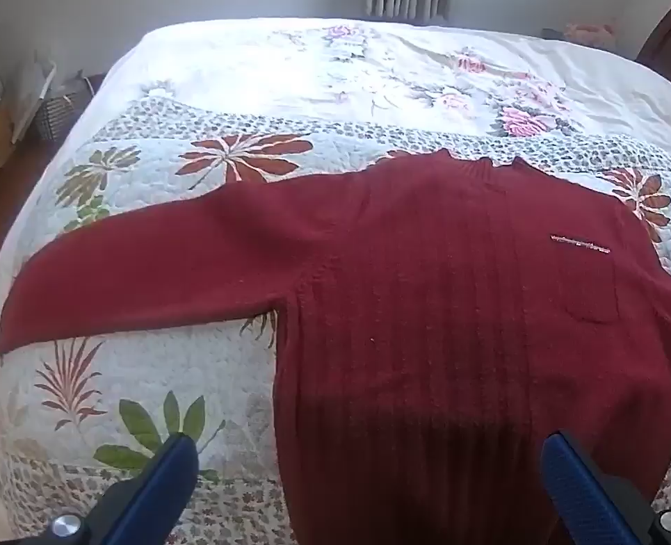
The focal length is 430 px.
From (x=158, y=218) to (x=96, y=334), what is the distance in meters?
0.15

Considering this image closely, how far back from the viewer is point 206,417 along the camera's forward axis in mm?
398

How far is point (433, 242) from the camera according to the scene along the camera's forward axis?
0.45 m

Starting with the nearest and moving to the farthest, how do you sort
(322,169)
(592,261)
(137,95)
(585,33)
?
(592,261) < (322,169) < (137,95) < (585,33)

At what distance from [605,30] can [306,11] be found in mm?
1462

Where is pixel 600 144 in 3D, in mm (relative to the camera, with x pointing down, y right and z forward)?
(-248, 478, 651)

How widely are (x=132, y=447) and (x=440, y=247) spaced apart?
15.01 inches

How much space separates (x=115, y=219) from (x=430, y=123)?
75.7 cm

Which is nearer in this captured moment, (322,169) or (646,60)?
(322,169)

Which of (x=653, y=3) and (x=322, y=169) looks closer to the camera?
(x=322, y=169)

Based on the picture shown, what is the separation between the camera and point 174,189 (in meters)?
0.49

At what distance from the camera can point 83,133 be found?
3.170 ft

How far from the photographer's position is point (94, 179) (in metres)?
0.50

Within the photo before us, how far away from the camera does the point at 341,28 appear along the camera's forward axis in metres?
1.25

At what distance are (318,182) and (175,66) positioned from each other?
3.178ft

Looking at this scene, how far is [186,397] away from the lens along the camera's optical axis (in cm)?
39.7

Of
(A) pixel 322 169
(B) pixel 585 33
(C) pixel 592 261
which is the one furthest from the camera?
(B) pixel 585 33

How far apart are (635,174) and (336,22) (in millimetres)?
1114

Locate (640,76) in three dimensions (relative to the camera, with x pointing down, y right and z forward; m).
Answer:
(-0.669, 0.958, 1.009)

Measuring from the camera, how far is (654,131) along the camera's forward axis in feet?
2.96

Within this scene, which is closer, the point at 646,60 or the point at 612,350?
the point at 612,350

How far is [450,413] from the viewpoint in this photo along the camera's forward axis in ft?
1.17

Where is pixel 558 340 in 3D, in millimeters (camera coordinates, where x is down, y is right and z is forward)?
(67, 227, 389)
